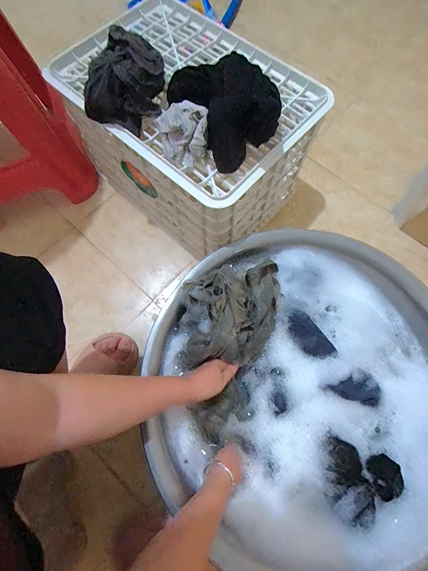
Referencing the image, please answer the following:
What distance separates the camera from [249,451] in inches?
17.24

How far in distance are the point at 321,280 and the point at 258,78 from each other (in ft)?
1.196

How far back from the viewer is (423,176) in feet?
2.485

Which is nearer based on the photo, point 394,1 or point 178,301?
point 178,301

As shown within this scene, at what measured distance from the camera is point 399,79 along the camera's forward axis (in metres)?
0.875

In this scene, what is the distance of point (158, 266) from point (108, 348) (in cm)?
23.3

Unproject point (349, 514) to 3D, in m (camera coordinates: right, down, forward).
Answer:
(0.209, 0.353, 0.402)

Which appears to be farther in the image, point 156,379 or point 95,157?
point 95,157

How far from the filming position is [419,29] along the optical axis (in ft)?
3.247

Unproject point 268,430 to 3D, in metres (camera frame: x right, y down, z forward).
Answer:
(0.092, 0.247, 0.444)

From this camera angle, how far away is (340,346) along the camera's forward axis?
49.8 cm

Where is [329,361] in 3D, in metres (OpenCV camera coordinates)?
(0.209, 0.137, 0.471)

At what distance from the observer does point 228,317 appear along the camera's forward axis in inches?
16.89

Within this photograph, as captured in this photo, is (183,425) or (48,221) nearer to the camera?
(183,425)

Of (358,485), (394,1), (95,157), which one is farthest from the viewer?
(394,1)

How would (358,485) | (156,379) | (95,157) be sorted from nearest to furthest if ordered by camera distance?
(156,379), (358,485), (95,157)

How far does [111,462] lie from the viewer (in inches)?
21.85

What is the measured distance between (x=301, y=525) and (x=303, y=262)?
425 mm

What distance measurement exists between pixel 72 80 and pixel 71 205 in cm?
29.4

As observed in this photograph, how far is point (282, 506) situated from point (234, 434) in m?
0.119

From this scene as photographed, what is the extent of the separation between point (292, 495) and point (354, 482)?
10.7cm

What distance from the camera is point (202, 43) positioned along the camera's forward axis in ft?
1.782

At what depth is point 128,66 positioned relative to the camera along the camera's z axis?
16.98 inches
